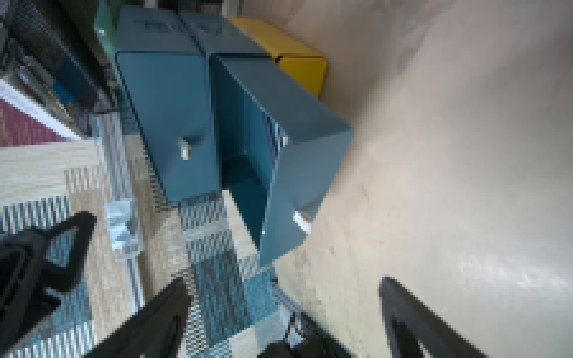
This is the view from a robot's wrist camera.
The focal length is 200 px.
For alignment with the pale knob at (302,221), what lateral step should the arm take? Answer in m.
right by 0.017
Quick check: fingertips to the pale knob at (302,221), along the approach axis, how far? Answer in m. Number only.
0.091
